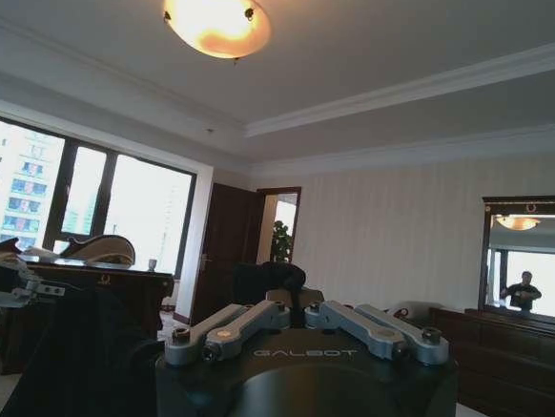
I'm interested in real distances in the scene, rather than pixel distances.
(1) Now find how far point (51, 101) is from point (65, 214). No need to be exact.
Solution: Approximately 1.7m.
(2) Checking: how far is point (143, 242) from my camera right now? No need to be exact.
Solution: Approximately 5.5m.
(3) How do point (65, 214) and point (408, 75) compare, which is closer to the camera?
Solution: Point (408, 75).
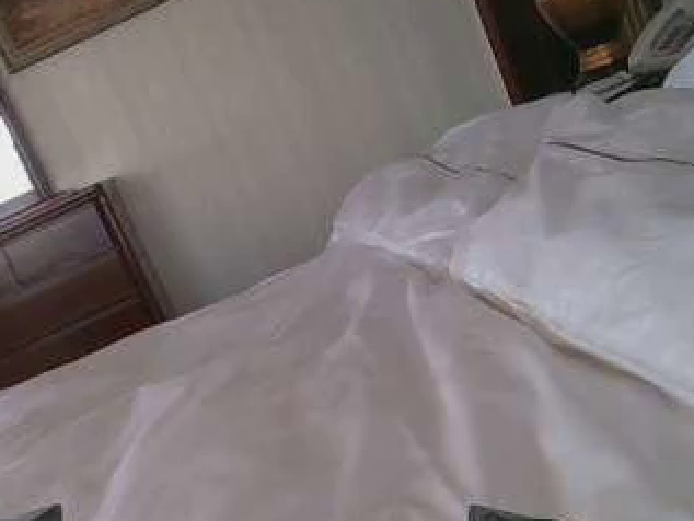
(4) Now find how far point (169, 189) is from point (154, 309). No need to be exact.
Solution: Approximately 0.6m.
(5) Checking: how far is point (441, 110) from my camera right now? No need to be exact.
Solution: Approximately 3.4m.
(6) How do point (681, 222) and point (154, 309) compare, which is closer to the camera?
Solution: Point (681, 222).
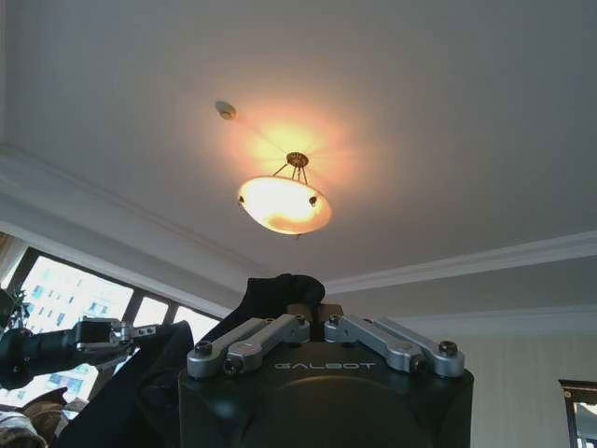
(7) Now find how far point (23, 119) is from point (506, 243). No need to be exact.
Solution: Approximately 3.5m.
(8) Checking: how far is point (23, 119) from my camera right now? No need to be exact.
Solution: Approximately 2.5m.
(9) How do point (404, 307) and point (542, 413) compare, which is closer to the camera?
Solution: Point (542, 413).
